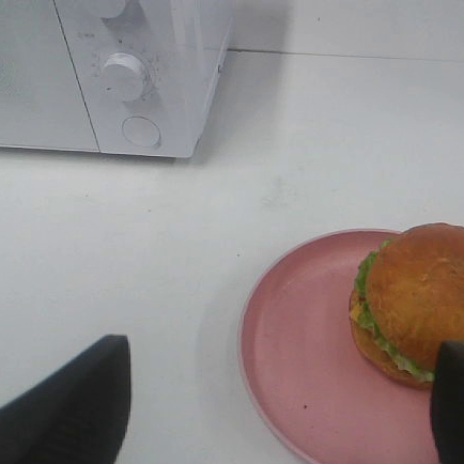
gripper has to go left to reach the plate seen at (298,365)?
No.
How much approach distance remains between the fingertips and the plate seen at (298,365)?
8.9 in.
